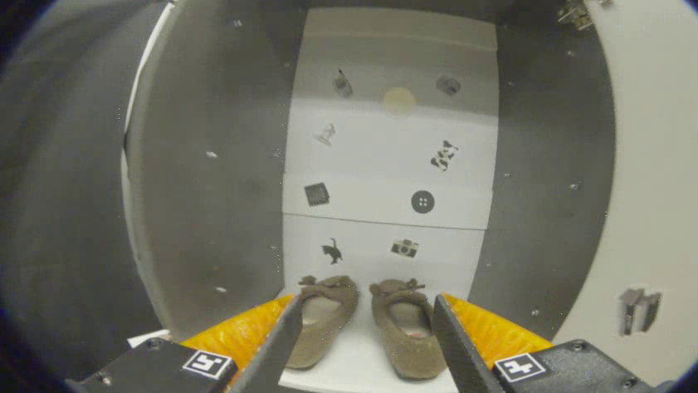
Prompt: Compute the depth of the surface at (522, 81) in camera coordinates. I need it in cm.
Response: In camera coordinates, the surface at (522, 81) has a depth of 27.9 cm.

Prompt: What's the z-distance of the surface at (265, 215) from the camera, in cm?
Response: The surface at (265, 215) is at a depth of 35.8 cm.

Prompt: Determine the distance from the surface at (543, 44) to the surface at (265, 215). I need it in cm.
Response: The direct distance between the surface at (543, 44) and the surface at (265, 215) works out to 45.5 cm.

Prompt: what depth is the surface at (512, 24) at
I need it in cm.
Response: The scene depth at the surface at (512, 24) is 27.0 cm.

